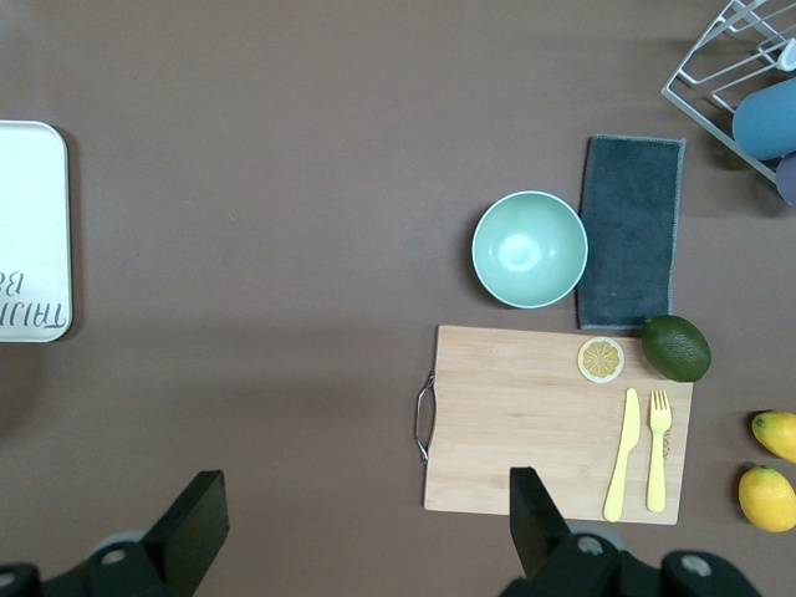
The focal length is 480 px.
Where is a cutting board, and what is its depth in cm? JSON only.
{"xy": [518, 404], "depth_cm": 59.6}
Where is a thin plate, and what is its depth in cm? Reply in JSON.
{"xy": [34, 187], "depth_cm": 57.6}
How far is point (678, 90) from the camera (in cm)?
58.3
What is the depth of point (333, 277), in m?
0.59
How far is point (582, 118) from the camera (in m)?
0.58
